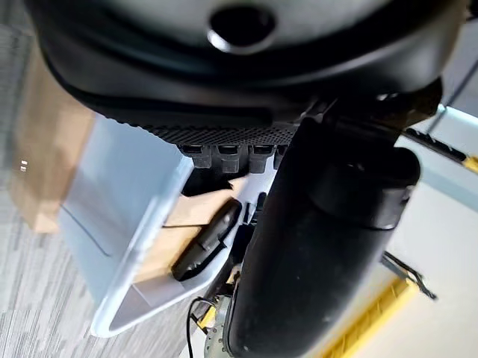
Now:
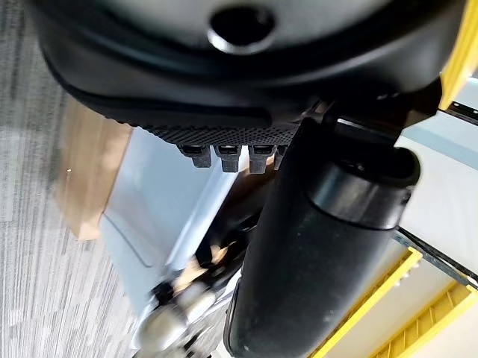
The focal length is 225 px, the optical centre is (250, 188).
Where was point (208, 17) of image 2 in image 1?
on the gripper
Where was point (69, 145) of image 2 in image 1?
[26, 134]
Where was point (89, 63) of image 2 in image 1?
on the gripper
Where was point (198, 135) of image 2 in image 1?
on the gripper
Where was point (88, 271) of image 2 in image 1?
[41, 269]
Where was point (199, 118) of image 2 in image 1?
on the gripper
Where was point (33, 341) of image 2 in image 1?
out of view
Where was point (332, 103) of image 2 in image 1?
on the gripper
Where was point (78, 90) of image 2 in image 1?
on the gripper
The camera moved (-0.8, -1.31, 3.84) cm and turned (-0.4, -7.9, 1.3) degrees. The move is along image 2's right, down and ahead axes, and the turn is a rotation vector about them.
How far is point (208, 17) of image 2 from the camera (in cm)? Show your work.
Same point in image 1: it moves with the camera, so can't triangulate
Depth ≈ 4.1 cm
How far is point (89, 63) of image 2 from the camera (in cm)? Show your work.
Same point in image 1: it moves with the camera, so can't triangulate
Depth ≈ 5.1 cm
